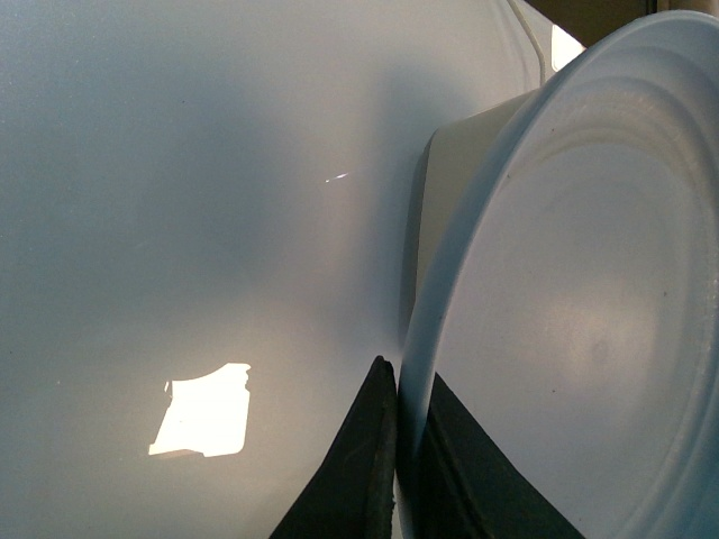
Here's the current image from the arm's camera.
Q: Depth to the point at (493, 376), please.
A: The depth is 12.5 centimetres.
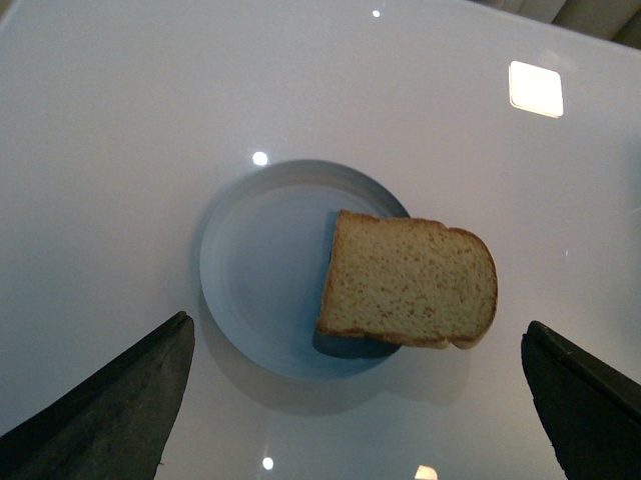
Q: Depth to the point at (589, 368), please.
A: The depth is 8.0 centimetres.
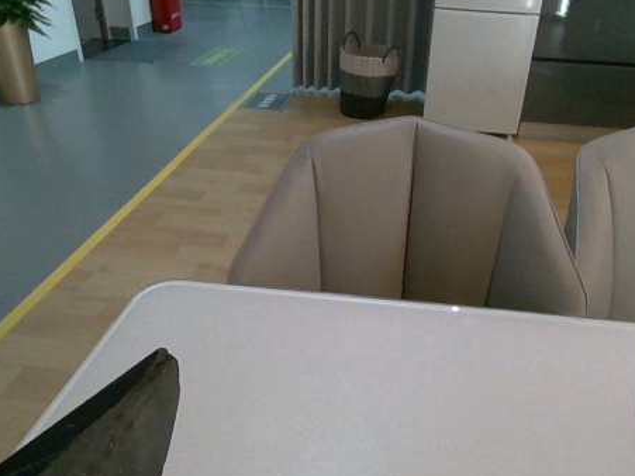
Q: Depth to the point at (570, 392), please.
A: The depth is 57.4 centimetres.
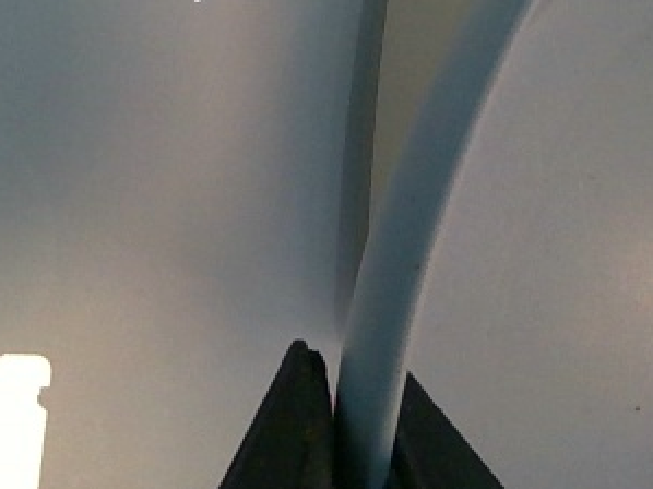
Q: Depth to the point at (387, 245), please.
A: The depth is 8.7 centimetres.
